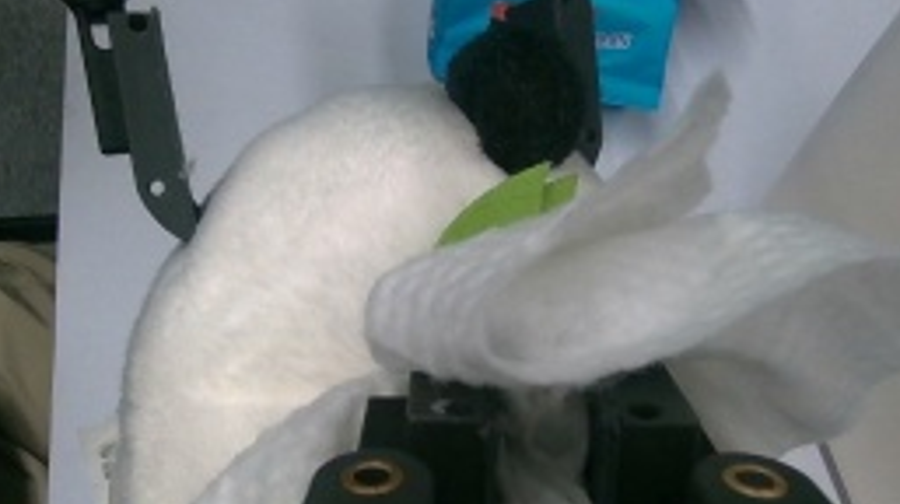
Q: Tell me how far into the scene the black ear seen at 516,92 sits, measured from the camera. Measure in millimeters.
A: Around 161 millimeters
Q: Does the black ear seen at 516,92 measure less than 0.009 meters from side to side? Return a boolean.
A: False
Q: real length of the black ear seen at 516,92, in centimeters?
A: Around 3.3 centimeters
